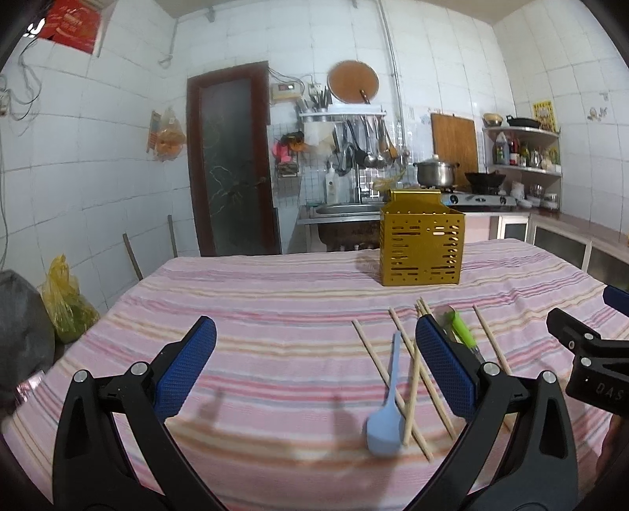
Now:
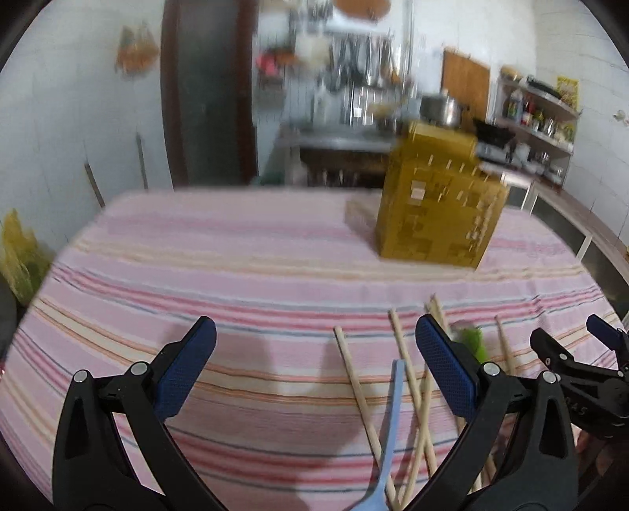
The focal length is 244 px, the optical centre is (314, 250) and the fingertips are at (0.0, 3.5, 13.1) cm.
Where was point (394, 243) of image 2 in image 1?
[390, 273]
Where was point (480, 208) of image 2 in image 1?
[447, 235]
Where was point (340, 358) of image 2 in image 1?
[356, 334]
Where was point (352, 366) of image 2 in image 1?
[364, 336]
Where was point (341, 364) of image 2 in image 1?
[357, 336]
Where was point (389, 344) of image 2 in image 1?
[389, 325]
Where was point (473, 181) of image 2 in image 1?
[436, 216]
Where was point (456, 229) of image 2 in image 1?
[434, 255]
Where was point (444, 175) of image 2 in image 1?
[414, 216]
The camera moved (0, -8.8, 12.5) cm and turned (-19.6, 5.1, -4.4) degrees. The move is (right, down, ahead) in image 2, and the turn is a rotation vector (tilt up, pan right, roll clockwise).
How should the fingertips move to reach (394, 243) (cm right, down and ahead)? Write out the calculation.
Match in image 1: (390, 273)
Lens distortion: small
With the camera's turn undone = (390, 273) rotated by (19.6, -5.1, 4.4) degrees = (369, 194)
Shift in y = 194 − 243 = -49 px
Pixels from centre = 194 − 250 = -56 px
Depth = (focal length × move down − pixels from centre × move ahead) / shift = (244 × (-8.8) − (-56) × 12.5) / (-49) = (-2147.2 − (-700)) / (-49) = -1447.2 / (-49) = 29.5 cm
Right of the camera ≈ 10.1 cm
Down from the camera ≈ -1.0 cm
From the fingertips = (right, down, depth) − fingertips = (10.1, -1.0, 29.5) − (0.0, 3.5, 13.1) = (10.1, -4.5, 16.4) cm
Is that point where the fingertips would close? no
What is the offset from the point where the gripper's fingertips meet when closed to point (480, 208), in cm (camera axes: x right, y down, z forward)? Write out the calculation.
Match in image 1: (447, 235)
Lens distortion: too large to triangulate
Depth ≈ 24.1 cm
Right of the camera ≈ 20.1 cm
Down from the camera ≈ -5.1 cm
From the fingertips = (right, down, depth) − fingertips = (20.1, -5.1, 24.1) − (0.0, 3.5, 13.1) = (20.1, -8.6, 11.0) cm
Is that point where the fingertips would close? no
